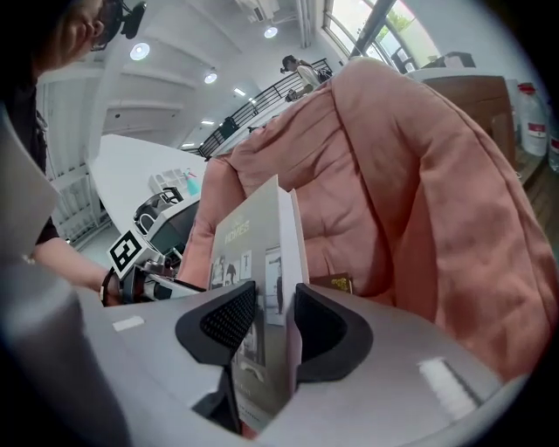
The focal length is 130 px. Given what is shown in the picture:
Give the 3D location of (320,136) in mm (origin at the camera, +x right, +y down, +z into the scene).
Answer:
(103, -201, 277)

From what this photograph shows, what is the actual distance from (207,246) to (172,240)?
21.7cm

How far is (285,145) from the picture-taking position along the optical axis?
0.317 metres

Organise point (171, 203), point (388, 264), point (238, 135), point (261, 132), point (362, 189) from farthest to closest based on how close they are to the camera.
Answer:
point (238, 135) > point (171, 203) > point (261, 132) > point (362, 189) > point (388, 264)

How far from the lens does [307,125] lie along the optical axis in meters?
0.281

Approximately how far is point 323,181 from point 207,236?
36.2 cm

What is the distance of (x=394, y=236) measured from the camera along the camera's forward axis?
7.36 inches

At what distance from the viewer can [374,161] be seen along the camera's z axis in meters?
0.192

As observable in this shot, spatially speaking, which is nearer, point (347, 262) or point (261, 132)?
point (347, 262)

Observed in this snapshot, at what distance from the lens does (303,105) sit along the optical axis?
27.3 cm

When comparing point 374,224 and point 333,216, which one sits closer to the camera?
point 374,224

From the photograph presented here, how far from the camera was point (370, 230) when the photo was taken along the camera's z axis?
0.219 meters

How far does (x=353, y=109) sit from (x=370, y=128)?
0.070 meters

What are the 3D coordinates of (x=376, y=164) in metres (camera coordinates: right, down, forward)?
(0.174, -0.098, 0.188)

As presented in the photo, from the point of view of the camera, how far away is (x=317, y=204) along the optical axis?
30.5cm

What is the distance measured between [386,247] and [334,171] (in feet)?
0.633

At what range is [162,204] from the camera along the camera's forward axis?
1594mm
